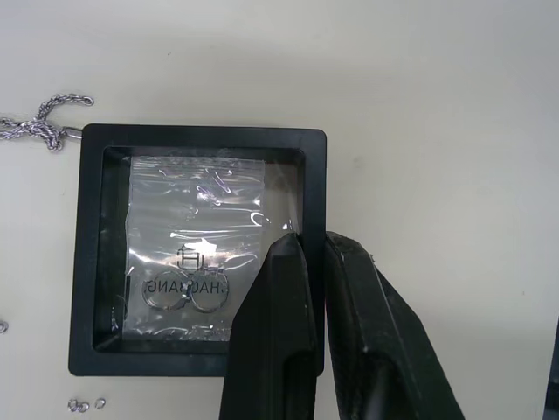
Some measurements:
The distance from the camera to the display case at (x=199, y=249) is ten centimetres.
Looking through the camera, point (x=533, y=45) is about twelve centimetres away.
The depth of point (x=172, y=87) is twelve centimetres.
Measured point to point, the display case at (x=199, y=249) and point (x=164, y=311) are two centimetres apart.
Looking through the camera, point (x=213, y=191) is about ten centimetres away.
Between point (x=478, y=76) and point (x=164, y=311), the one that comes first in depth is point (x=164, y=311).
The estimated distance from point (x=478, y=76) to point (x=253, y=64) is eight centimetres.
